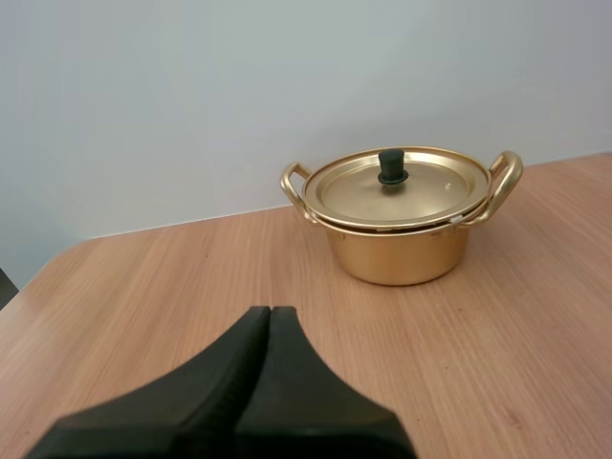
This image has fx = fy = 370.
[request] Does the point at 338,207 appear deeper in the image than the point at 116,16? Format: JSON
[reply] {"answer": false}
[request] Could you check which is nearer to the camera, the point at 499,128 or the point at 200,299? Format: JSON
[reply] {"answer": "point at 200,299"}
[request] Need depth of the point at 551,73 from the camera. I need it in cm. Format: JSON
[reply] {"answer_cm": 43.2}
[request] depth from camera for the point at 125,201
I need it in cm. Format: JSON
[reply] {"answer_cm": 49.7}
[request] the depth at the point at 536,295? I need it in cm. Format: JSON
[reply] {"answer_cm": 29.6}
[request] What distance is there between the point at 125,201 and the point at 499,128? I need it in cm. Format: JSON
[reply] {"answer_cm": 49.5}
